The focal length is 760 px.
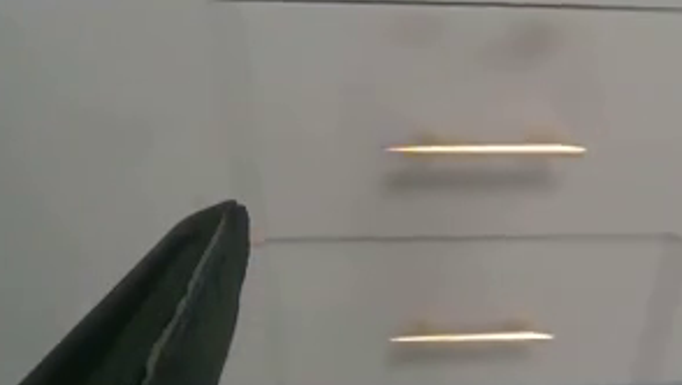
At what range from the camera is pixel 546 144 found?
62.7 cm

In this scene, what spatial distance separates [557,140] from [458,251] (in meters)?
0.142

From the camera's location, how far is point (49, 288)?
2.463ft

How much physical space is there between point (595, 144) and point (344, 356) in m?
0.333

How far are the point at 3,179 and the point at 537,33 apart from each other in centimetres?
45.1

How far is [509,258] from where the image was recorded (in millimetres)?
693

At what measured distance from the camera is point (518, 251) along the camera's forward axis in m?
0.689

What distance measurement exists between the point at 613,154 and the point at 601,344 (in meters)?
0.229

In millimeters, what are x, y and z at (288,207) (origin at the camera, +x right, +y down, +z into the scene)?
(-43, 14, 677)

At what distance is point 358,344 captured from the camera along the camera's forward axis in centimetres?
76.4

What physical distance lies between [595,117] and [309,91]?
0.234 metres

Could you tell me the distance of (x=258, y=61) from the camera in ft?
1.984

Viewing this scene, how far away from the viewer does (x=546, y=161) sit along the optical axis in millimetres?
636

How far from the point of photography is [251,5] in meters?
0.582

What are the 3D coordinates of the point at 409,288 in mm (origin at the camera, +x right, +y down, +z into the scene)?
(65, 93, 721)

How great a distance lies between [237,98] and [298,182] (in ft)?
0.290

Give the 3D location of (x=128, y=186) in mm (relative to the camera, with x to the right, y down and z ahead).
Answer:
(-173, -3, 675)

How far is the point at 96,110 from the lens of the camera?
2.087ft
